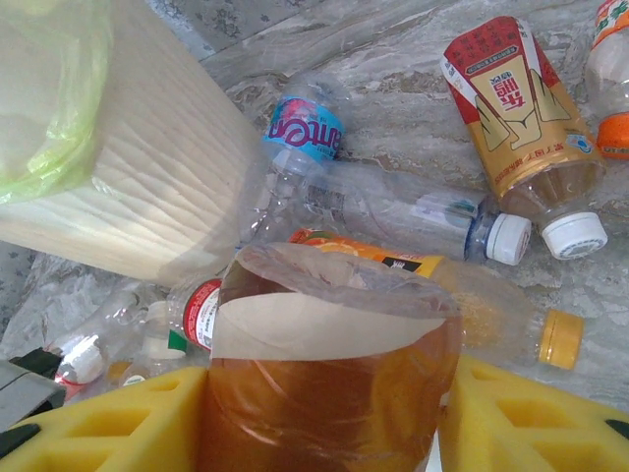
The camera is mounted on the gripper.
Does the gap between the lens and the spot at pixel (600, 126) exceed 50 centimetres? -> no
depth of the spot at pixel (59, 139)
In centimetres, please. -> 23.0 centimetres
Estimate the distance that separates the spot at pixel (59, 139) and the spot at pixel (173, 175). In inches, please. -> 3.5 inches
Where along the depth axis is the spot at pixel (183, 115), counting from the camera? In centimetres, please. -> 30.9 centimetres
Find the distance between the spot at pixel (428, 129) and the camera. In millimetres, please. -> 354 millimetres
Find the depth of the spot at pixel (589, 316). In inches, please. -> 9.3 inches
